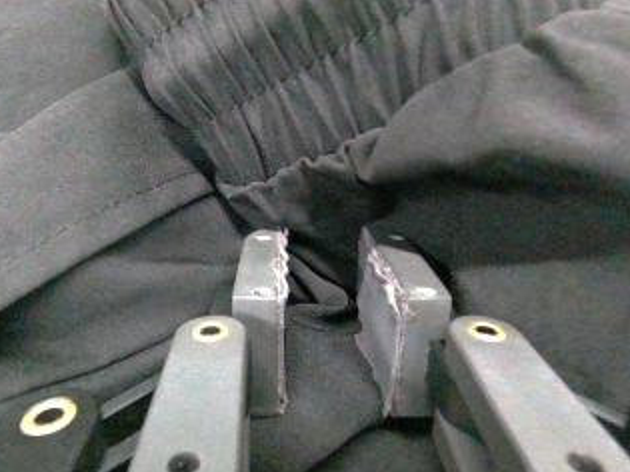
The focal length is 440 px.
Query: Compare the depth of pixel (517,199) and the gathered elastic waistband at (285,79). Which is farther?
Options: the gathered elastic waistband at (285,79) | pixel (517,199)
Result: the gathered elastic waistband at (285,79)
Query: For this image, determine the depth of pixel (497,369).
Options: 67 millimetres | 96 millimetres | 136 millimetres
Result: 67 millimetres
Query: So how far is pixel (369,153) from the gathered elastic waistband at (285,79)?
Options: 114 millimetres | 41 millimetres | 25 millimetres | 68 millimetres
Result: 41 millimetres
